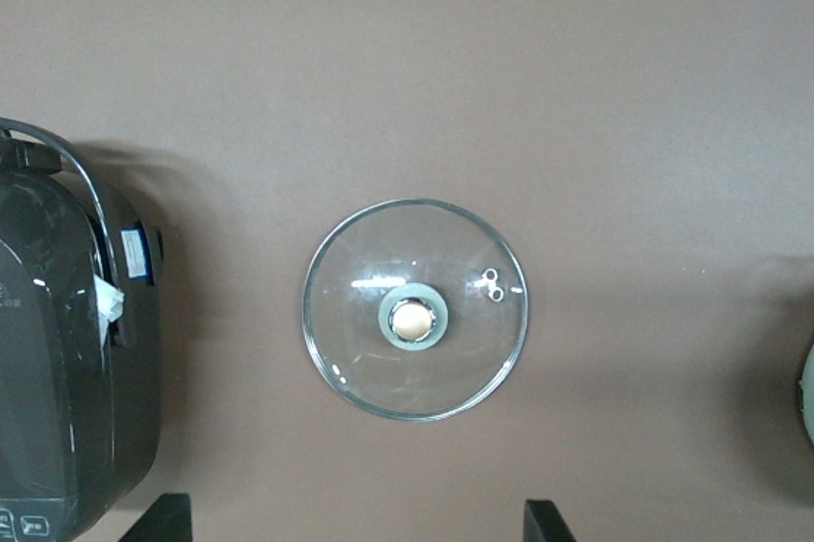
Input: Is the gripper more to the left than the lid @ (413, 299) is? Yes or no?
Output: Yes
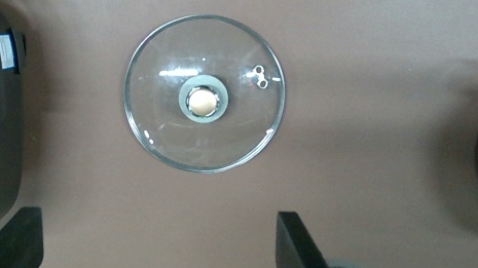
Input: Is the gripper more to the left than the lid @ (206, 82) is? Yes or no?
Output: Yes
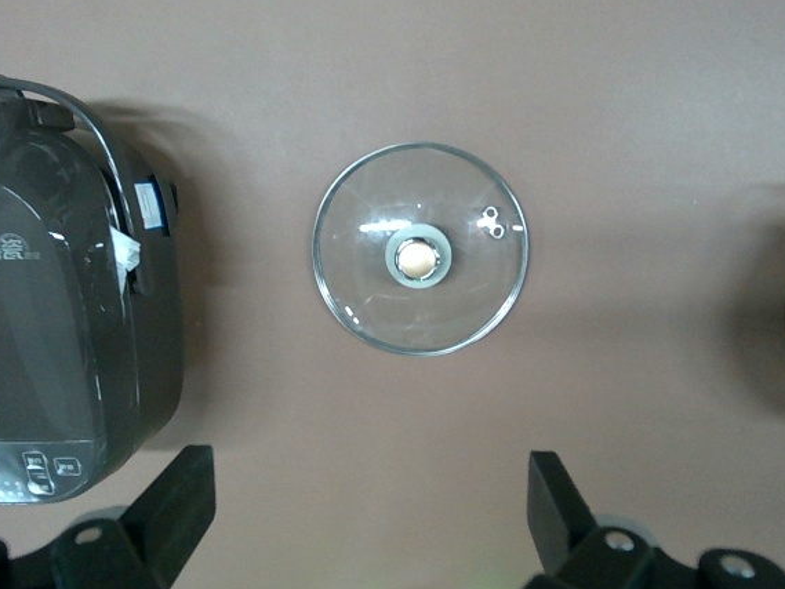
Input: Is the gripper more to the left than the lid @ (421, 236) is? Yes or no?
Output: Yes
